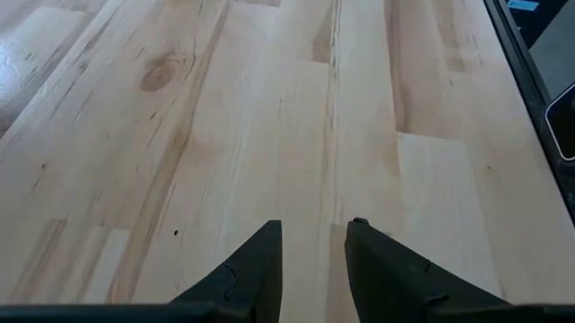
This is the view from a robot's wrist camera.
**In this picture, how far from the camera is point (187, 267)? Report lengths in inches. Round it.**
~6 inches

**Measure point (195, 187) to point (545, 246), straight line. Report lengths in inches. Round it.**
~7 inches

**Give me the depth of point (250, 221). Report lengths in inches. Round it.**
~7 inches

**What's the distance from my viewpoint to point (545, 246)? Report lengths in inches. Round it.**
~7 inches

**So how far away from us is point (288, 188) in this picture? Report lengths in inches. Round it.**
~7 inches

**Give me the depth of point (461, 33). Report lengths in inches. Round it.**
~11 inches

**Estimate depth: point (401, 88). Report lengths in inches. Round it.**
~9 inches

